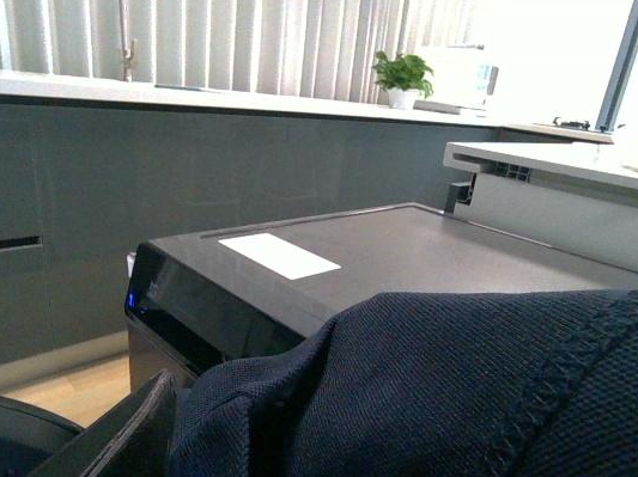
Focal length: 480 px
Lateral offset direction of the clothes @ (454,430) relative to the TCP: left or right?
right
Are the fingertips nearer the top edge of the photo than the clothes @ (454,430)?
yes
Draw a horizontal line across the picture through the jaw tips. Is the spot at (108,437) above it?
no
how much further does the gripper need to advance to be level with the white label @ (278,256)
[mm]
roughly 380 millimeters
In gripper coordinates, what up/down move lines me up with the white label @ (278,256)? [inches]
down: 7.0 inches
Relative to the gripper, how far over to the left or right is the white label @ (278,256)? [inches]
left: 2.2 inches
